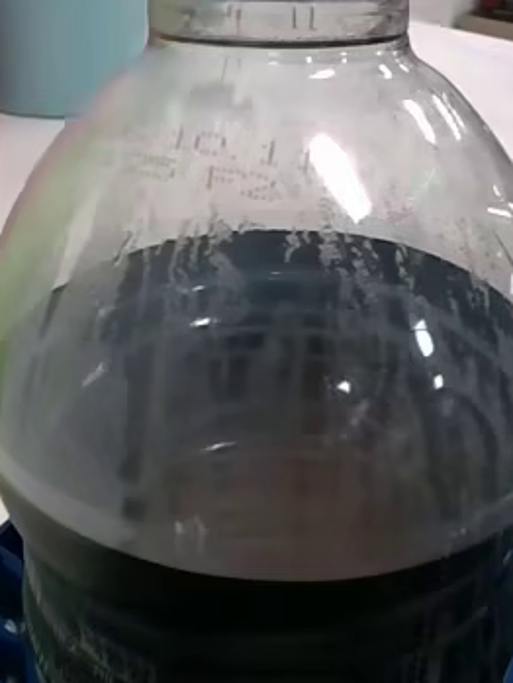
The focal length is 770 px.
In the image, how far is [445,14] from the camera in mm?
1446

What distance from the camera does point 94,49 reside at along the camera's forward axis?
497 millimetres

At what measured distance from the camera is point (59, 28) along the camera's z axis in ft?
1.576

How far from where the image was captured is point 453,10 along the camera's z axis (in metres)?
1.469

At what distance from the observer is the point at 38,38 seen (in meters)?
0.482

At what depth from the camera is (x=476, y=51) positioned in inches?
29.92

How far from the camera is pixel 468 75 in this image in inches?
27.01
